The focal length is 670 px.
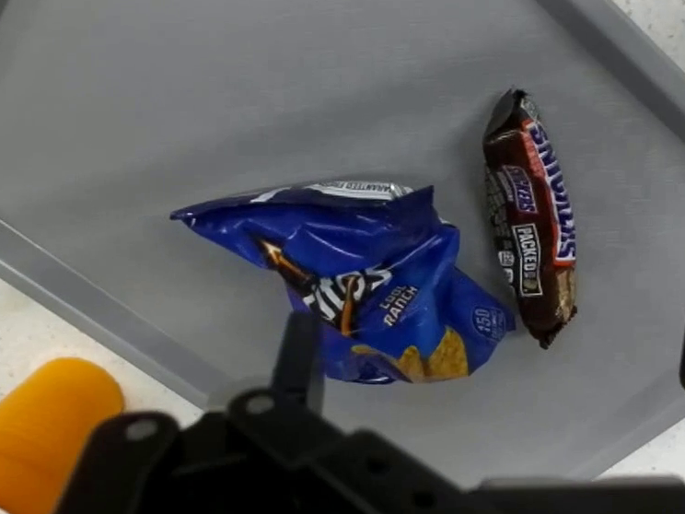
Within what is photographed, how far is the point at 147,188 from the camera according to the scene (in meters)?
0.354

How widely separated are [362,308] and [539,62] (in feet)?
0.443

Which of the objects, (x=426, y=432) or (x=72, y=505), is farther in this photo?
(x=426, y=432)

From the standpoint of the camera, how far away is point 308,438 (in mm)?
101

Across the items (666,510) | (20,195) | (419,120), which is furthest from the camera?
(20,195)

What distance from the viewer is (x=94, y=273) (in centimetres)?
38.4

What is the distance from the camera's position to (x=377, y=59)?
0.306 m

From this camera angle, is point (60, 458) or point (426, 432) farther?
point (426, 432)

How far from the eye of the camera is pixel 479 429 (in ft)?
1.312

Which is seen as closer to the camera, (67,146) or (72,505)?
(72,505)

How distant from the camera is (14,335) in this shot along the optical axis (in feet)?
1.372

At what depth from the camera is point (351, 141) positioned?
32.6 centimetres

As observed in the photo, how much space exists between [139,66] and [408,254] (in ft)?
0.513

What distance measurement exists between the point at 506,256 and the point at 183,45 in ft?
0.601

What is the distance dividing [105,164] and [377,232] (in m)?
0.160

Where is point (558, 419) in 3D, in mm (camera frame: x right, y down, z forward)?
(127, 95, 388)

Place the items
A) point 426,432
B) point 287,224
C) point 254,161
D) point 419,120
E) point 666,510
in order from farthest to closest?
point 426,432
point 254,161
point 419,120
point 287,224
point 666,510

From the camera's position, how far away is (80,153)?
35.0 cm

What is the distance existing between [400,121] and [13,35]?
0.613ft

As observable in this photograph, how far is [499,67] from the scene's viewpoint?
0.300 m

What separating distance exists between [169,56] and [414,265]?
150mm

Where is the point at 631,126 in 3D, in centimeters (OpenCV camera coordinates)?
(13.3, -6.0, 30.3)

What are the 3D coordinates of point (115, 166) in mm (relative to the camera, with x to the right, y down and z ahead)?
(-116, -46, 351)
